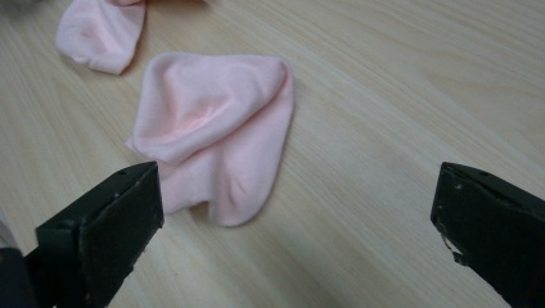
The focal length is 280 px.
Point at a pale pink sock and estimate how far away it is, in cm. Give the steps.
Position in the image: (216, 107)
Edge pixels: (137, 114), (282, 151)
Apparent span = √((282 − 137)² + (151 − 114)²) = 150 px
True span ≈ 9.5 cm
Distance = focal length × true span ÷ apparent span = 280 × 9.5 ÷ 150 = 17.7 cm
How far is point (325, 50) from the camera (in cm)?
18.7
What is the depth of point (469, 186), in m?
0.073
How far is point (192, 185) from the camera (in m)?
0.154
